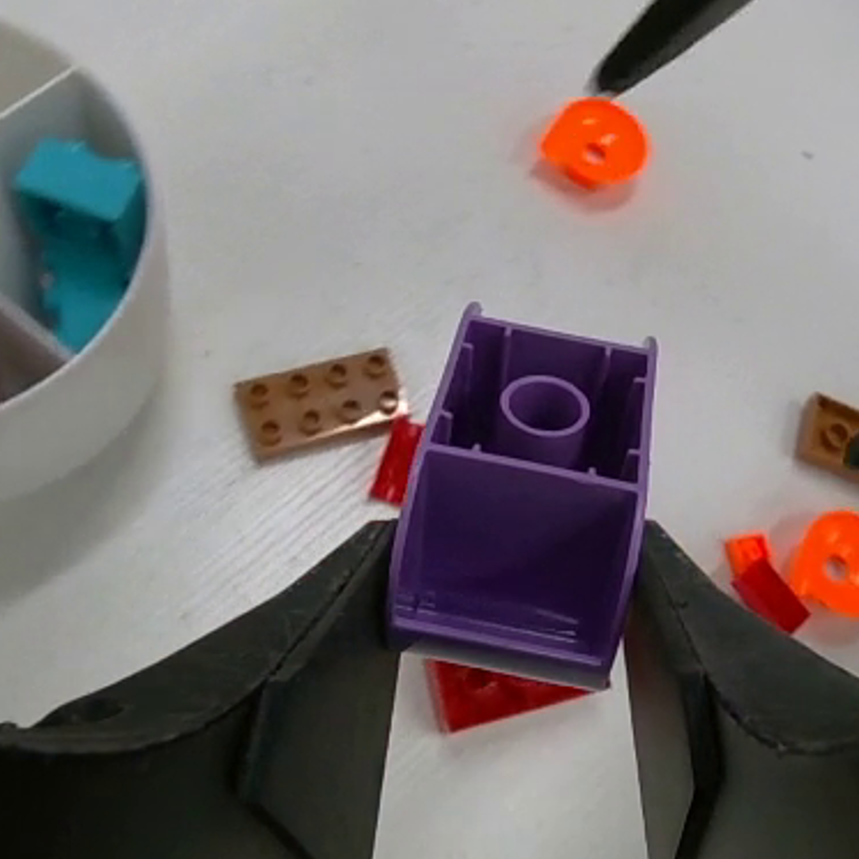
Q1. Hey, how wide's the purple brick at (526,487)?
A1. 3.3 centimeters

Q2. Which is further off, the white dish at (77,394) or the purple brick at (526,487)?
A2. the white dish

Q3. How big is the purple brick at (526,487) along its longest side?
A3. 5.4 centimeters

